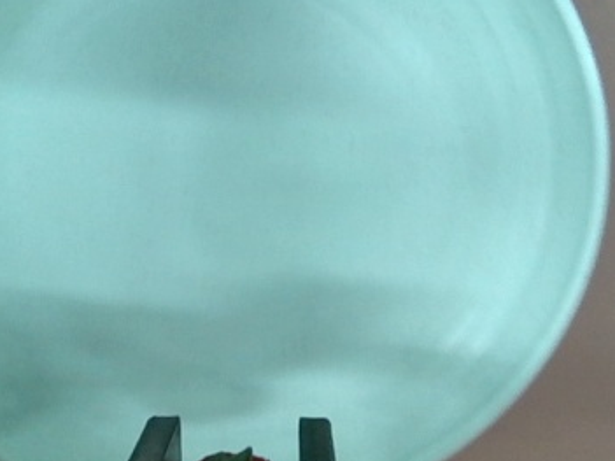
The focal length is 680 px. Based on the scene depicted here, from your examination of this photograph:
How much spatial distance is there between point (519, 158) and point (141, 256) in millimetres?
109

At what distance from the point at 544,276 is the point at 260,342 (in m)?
0.085

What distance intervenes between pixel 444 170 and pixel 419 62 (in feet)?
0.103

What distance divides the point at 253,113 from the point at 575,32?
82 mm

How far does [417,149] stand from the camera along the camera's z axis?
188 mm

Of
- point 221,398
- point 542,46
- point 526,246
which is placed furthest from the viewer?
point 221,398

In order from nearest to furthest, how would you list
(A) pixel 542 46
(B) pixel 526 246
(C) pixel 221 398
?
(A) pixel 542 46 → (B) pixel 526 246 → (C) pixel 221 398

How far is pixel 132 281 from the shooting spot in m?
0.197

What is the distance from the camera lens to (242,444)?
21.6 cm

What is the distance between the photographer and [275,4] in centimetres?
16.9

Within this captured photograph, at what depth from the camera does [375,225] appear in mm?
196

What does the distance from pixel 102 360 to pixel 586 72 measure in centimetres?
15.6

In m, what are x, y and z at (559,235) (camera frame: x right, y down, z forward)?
(0.068, 0.001, 0.186)

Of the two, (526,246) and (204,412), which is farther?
(204,412)

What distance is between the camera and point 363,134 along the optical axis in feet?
0.609

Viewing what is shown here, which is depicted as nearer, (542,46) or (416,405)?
(542,46)

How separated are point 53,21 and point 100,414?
0.385 ft

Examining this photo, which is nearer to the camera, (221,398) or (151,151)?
(151,151)

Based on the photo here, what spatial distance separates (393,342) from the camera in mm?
209

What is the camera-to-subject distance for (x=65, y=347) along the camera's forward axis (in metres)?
0.202

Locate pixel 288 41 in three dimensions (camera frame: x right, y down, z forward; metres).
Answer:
(-0.005, -0.049, 0.174)

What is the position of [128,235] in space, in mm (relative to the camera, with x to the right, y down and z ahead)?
(-51, 1, 191)

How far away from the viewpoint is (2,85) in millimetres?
169
